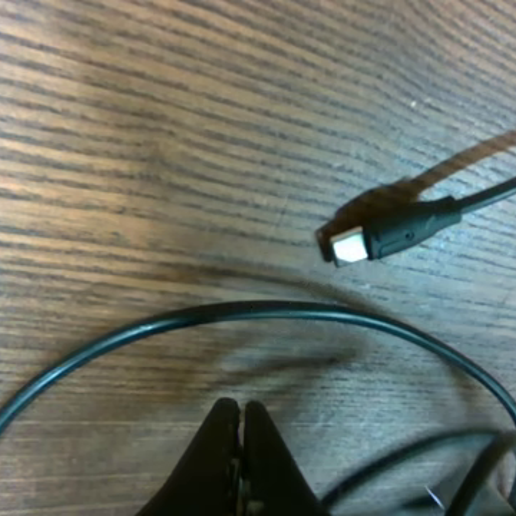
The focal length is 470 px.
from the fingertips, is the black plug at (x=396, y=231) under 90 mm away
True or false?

true

